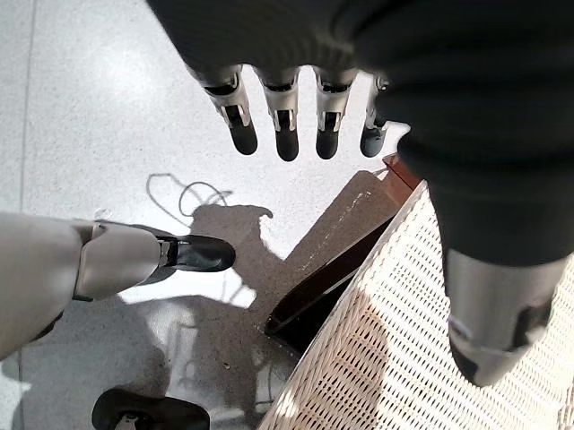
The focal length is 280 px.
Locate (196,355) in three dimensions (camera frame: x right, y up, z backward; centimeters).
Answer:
(-18.0, -23.4, -52.8)

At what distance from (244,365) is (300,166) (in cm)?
42.5

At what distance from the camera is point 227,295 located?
55.1cm

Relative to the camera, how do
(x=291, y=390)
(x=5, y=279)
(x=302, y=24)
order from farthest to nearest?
(x=291, y=390) → (x=5, y=279) → (x=302, y=24)

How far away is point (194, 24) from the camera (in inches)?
2.63

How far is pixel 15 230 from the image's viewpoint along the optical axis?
163 millimetres

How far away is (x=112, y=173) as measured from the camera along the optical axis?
50.4cm

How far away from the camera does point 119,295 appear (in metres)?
0.501

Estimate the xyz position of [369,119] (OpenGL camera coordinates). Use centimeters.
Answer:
(4.4, 6.3, -15.8)

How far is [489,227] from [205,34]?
8.0cm

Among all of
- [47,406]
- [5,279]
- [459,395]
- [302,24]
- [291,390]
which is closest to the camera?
[302,24]

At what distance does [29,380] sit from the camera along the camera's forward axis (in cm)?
45.7

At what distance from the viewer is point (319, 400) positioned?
0.245m

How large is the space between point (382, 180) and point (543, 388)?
0.473 meters

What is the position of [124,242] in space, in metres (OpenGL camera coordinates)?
(-0.170, -0.012, -0.285)

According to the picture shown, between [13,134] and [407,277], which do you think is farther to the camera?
[13,134]

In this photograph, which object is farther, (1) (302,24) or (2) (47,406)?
(2) (47,406)

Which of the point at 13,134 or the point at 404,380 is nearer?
the point at 404,380

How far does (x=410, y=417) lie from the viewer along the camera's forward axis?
10.42 inches

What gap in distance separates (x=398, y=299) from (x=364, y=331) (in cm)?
4.7

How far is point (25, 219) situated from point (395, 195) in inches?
25.94

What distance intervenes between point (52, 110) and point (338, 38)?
620 mm

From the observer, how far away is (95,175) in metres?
0.496
